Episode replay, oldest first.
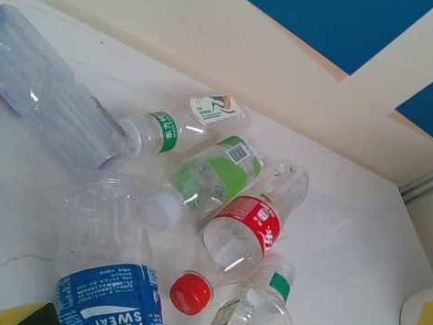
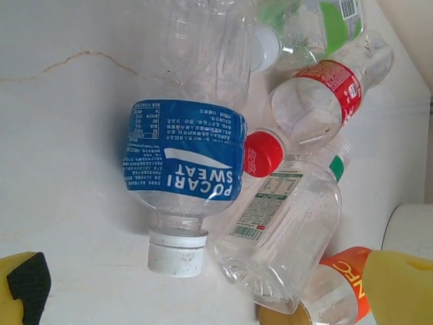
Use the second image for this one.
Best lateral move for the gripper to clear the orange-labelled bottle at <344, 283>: left.
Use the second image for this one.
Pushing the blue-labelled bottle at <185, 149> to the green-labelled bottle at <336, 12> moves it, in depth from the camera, farther
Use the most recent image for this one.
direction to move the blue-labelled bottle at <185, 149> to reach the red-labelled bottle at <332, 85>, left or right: right
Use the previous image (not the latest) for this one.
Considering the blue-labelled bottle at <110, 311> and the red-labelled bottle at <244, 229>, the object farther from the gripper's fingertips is the red-labelled bottle.
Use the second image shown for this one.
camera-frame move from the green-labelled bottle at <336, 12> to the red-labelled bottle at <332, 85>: 0.6 centimeters to the left, 5.9 centimeters down and 0.6 centimeters back
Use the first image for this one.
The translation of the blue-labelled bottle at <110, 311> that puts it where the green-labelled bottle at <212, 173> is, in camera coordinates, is 5.5 centimeters to the right, 8.6 centimeters up and 12.4 centimeters forward.
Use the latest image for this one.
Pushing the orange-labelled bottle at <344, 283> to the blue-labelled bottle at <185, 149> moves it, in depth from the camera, closer
